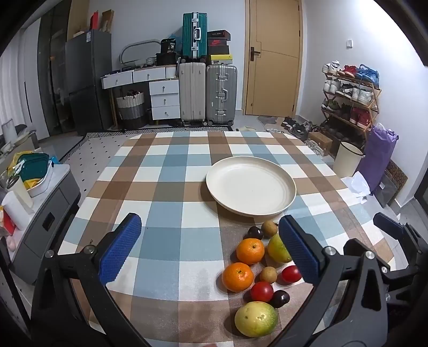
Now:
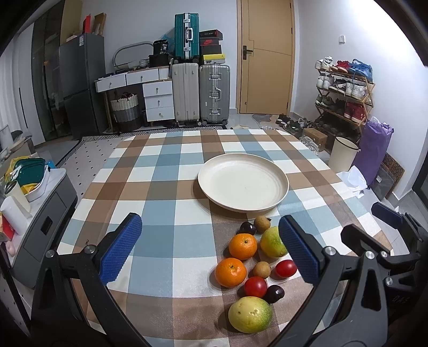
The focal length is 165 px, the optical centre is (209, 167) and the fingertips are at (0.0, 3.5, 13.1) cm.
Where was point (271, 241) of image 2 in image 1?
[278, 246]
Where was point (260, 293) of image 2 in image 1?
[266, 298]
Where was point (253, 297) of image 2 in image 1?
[260, 302]
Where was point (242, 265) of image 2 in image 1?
[249, 270]
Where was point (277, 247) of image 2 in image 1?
[284, 252]
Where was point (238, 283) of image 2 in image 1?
[245, 288]
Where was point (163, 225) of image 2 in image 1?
[169, 227]
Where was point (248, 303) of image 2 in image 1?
[255, 308]
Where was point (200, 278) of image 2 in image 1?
[206, 281]
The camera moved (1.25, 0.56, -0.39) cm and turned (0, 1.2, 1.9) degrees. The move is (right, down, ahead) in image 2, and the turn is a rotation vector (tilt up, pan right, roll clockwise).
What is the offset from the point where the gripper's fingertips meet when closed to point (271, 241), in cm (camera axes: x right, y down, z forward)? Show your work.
Same point in image 1: (278, 246)
Lens distortion: too large to triangulate
Depth: about 23.5 cm
Right of the camera: about 10.1 cm
Down from the camera: about 12.1 cm
From the fingertips = (right, down, depth) - fingertips = (10.1, 12.1, 23.5) - (0.0, 3.5, 13.1) = (10.1, 8.6, 10.4) cm
Between the fingers? no
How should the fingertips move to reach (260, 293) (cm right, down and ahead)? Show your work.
Same point in image 1: (266, 298)
Lens distortion: too large to triangulate
Depth: about 17.5 cm
Right of the camera: about 7.3 cm
Down from the camera: about 18.1 cm
From the fingertips = (right, down, depth) - fingertips = (7.3, 18.1, 17.5) - (0.0, 3.5, 13.1) = (7.3, 14.6, 4.4) cm
Between the fingers? no
